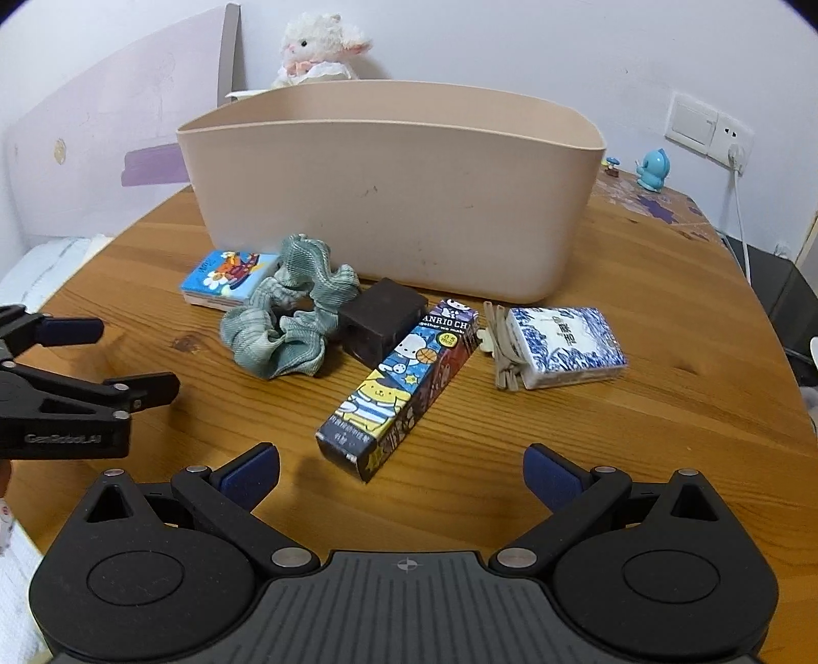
Q1. how far away is the blue figurine located at x=652, y=169 from the green scrunchie located at x=287, y=322
A. 14 centimetres
B. 28 centimetres
C. 57 centimetres
D. 7 centimetres
A1. C. 57 centimetres

Q2. What's the end-to-end length of the dark brown block?
A. 8 centimetres
B. 3 centimetres
C. 5 centimetres
D. 2 centimetres
A2. C. 5 centimetres

Q3. Tell me the distance between the beige plastic bin located at x=394, y=189 and the long Sanrio box located at x=404, y=388.
A. 11 centimetres
B. 7 centimetres
A3. A. 11 centimetres

Q4. Order the blue figurine and the dark brown block by distance to the camera: which is closest?
A. the blue figurine
B. the dark brown block
A4. B. the dark brown block

Q5. Say which is more distant from the camera: the blue cartoon tissue pack located at x=228, y=279 or the beige plastic bin.
A. the blue cartoon tissue pack
B. the beige plastic bin
A5. A. the blue cartoon tissue pack

